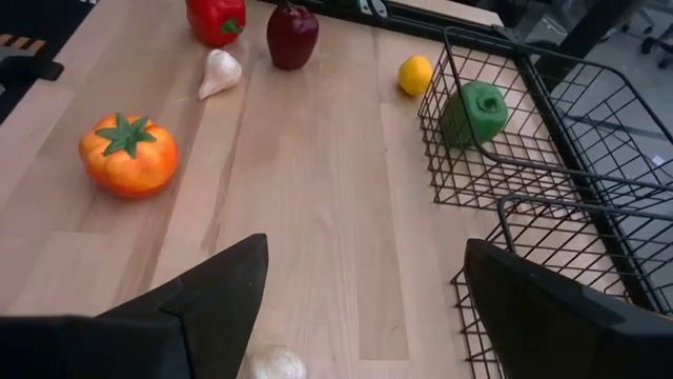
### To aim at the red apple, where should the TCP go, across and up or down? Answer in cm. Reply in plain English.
Correction is 7.1 centimetres left and 10.9 centimetres up.

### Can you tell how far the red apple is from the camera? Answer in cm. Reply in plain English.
Roughly 44.2 centimetres from the viewpoint.

